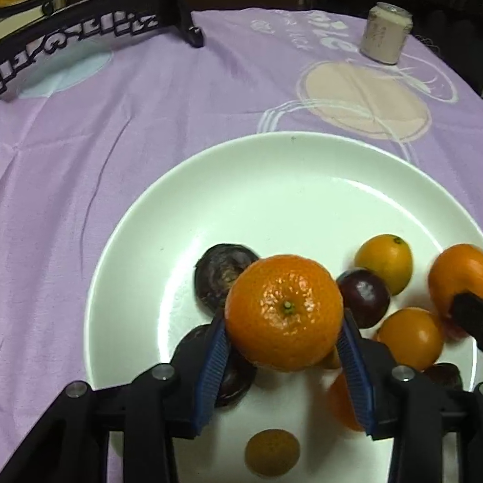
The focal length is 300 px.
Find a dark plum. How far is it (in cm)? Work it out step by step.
Location: (223, 262)
Edges: (198, 300), (239, 244)
Apparent size = sqrt((239 - 198)^2 + (300 - 244)^2) = 69 px
True size: about 3.5 cm
Depth = focal length * true size / apparent size = 300 * 3.5 / 69 = 15.2 cm
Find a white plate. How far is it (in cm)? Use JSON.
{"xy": [307, 194], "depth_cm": 20.5}
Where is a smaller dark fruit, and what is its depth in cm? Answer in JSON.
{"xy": [364, 291], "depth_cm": 13.8}
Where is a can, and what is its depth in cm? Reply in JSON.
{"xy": [388, 24], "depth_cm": 32.2}
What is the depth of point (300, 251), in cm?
18.7
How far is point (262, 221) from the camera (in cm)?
19.1
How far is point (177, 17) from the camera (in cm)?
31.9
